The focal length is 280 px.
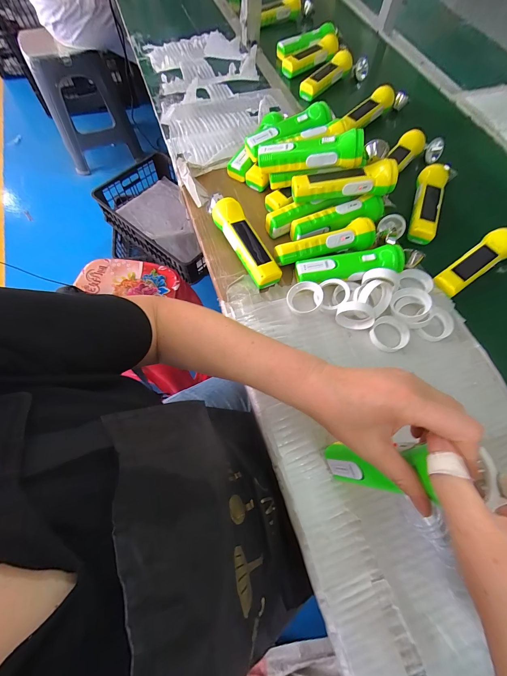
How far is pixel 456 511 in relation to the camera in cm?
17.5

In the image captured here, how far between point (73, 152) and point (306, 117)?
3.951 ft

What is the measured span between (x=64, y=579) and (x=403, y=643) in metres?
0.334

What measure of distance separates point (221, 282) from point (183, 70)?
54.6cm

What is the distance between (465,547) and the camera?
0.166m

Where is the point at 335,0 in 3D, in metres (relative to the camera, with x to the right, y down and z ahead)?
(0.206, -0.849, 0.711)

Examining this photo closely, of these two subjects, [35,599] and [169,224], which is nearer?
[35,599]

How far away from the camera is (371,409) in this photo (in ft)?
0.699

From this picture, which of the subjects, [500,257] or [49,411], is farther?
[500,257]

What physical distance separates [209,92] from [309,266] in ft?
1.535

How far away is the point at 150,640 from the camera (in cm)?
12.7

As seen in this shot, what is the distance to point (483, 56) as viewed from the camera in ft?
1.945

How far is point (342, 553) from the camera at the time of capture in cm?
31.0

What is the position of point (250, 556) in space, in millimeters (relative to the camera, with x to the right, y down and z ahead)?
(-3, 234, 302)

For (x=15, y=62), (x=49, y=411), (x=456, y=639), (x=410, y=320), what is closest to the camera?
(x=49, y=411)

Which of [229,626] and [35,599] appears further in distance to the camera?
[229,626]

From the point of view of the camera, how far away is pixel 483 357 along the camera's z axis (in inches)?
15.50

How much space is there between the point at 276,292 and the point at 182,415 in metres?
0.266

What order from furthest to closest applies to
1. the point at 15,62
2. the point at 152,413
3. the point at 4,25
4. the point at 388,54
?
the point at 15,62 → the point at 4,25 → the point at 388,54 → the point at 152,413

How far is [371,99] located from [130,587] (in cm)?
77.6

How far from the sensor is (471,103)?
0.588 meters

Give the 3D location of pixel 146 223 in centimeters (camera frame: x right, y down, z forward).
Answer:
(-44.6, -47.8, 118.2)

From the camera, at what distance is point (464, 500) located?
0.174 m
